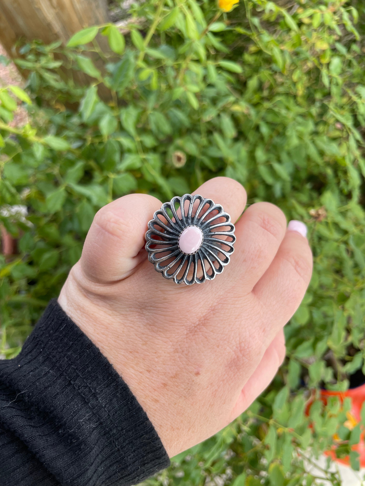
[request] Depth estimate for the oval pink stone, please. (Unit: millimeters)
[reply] 153 mm
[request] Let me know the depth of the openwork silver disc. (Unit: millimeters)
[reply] 155 mm
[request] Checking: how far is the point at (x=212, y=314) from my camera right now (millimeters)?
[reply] 172 mm
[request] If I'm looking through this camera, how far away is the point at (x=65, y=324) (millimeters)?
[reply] 164 mm
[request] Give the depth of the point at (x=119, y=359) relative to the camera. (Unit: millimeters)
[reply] 164 mm
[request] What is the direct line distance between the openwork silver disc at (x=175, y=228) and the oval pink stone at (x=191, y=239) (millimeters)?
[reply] 8 mm
